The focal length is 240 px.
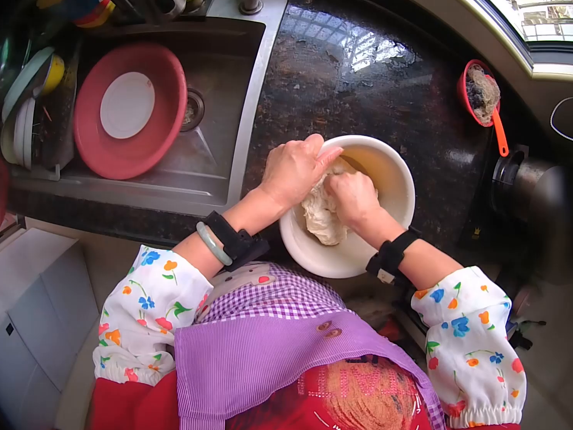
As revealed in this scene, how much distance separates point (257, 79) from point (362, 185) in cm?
25.4

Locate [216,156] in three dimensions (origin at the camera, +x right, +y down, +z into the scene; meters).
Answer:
(-0.184, -0.152, 0.588)

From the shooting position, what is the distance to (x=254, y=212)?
0.278 meters

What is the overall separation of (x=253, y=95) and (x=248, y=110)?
0.028 metres

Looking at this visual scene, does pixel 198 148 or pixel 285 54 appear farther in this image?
pixel 198 148

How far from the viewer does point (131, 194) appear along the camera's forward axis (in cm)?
40.2

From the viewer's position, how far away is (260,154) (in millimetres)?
402

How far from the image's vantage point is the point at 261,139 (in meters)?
0.396

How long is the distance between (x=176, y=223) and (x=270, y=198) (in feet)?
0.765

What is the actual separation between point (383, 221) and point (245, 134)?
0.268 meters

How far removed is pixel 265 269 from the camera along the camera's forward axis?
399 millimetres

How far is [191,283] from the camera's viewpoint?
238 millimetres

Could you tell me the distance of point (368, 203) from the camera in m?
0.341

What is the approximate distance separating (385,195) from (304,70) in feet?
0.901

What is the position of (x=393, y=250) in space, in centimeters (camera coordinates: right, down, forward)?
(14.3, 4.8, 29.2)

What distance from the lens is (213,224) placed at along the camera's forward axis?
0.889ft

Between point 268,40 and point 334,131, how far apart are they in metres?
0.212

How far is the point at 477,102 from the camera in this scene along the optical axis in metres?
0.357

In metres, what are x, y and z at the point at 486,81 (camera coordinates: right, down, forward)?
(0.444, -0.312, 0.325)

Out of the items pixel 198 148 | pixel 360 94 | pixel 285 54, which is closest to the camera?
pixel 285 54

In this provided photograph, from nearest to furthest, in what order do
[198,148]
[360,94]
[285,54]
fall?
1. [285,54]
2. [360,94]
3. [198,148]

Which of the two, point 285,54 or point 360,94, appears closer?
point 285,54
